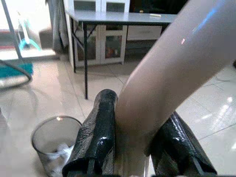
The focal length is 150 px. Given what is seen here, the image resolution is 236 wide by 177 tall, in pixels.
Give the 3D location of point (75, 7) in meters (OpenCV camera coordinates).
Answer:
(-0.393, -0.743, 1.405)

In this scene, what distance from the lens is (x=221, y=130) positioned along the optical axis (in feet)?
3.454

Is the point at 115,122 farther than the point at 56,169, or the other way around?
the point at 56,169

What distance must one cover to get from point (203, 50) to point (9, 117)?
1300 millimetres

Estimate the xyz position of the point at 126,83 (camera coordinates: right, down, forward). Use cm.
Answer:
(0.4, -0.1, 6.3)

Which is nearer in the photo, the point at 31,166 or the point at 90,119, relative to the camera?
the point at 90,119

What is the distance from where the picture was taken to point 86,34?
102.6 centimetres

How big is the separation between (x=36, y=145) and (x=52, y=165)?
0.117 meters

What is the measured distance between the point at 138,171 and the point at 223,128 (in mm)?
1262

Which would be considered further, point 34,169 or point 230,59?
point 34,169

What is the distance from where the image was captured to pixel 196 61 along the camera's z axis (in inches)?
2.46

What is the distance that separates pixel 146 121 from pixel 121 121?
1.1 cm

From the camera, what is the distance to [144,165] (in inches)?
3.15

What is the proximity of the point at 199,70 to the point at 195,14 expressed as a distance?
0.076 feet

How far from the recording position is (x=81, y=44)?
3.962 ft

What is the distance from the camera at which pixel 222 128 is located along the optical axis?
106.7cm

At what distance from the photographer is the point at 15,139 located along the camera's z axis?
91.2 centimetres

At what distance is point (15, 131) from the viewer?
0.958 metres

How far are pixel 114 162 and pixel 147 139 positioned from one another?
17 mm

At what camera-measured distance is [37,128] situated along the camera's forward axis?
0.717 meters

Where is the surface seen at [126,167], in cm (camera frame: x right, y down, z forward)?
(0.5, 4.2, 7.7)
